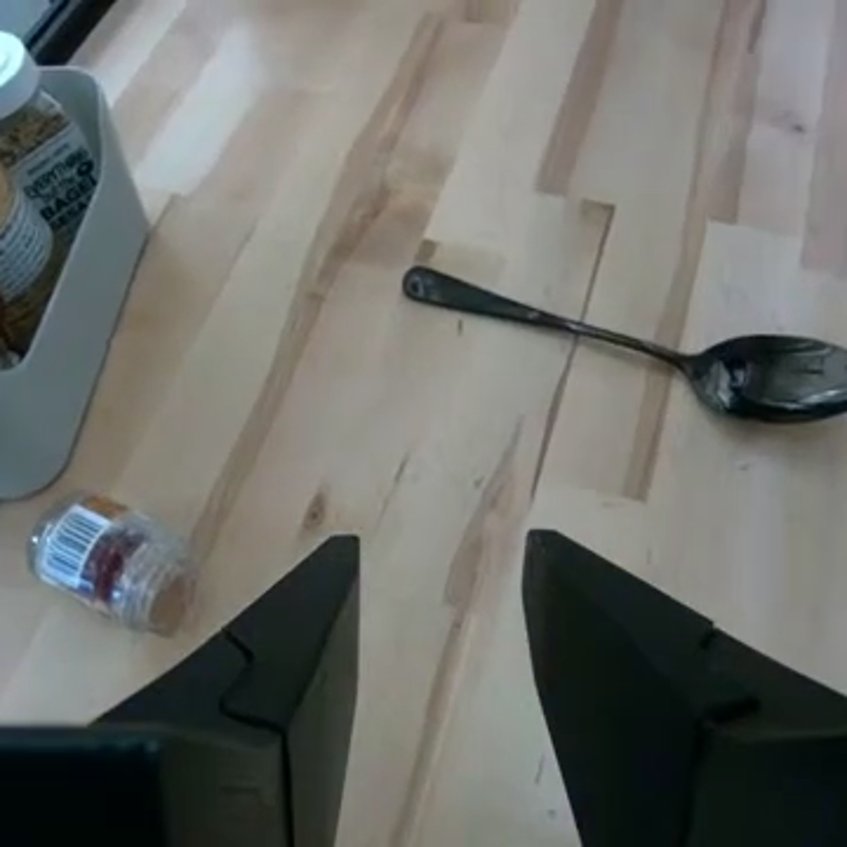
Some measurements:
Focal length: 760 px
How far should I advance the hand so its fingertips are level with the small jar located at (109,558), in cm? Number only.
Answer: 15.2
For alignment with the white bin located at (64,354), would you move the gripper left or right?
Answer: left
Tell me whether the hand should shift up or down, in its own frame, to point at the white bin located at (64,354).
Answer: down
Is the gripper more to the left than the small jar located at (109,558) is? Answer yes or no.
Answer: no
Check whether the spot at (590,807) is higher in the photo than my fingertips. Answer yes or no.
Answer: no
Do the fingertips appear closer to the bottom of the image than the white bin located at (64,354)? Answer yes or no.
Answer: yes
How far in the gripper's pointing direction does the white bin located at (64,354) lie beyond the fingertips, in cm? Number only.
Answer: 22.8
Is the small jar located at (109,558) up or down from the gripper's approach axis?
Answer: down
